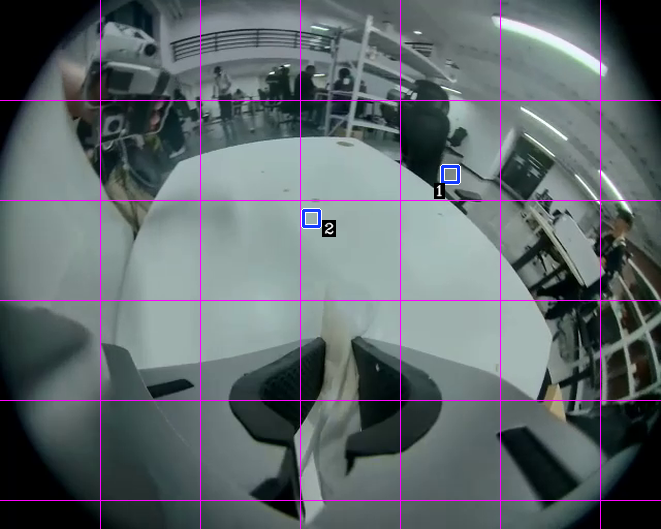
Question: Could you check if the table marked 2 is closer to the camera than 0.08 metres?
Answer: nope

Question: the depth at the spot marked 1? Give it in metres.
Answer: 3.087

